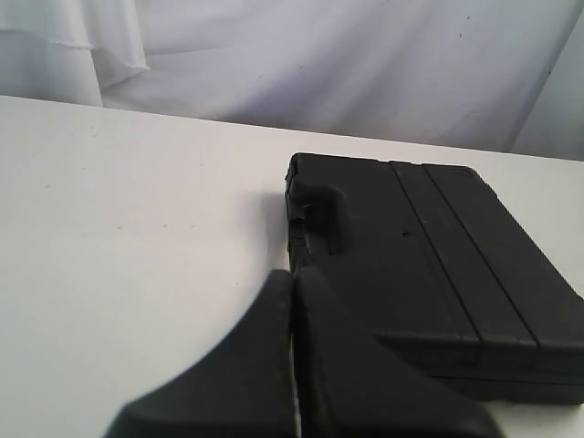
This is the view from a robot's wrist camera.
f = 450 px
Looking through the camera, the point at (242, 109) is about 84.0 centimetres away.
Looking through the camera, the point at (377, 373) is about 6.9 centimetres away.
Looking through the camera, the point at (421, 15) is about 78.2 centimetres away.
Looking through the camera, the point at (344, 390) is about 6.2 centimetres away.
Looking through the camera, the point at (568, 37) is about 79.9 centimetres away.
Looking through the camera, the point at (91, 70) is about 76.5 centimetres away.
